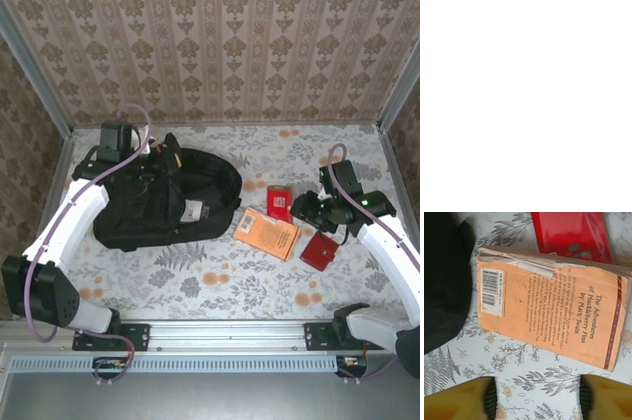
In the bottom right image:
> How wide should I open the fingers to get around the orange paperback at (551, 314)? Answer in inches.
4.2 inches
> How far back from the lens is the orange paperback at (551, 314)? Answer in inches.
10.2 inches
